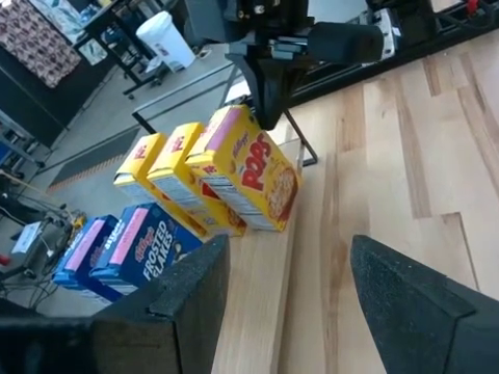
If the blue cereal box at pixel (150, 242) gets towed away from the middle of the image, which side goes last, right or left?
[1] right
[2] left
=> 1
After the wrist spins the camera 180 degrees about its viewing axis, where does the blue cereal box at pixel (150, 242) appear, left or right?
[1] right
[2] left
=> 1
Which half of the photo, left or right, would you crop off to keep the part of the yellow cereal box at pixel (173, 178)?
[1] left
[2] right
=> 2
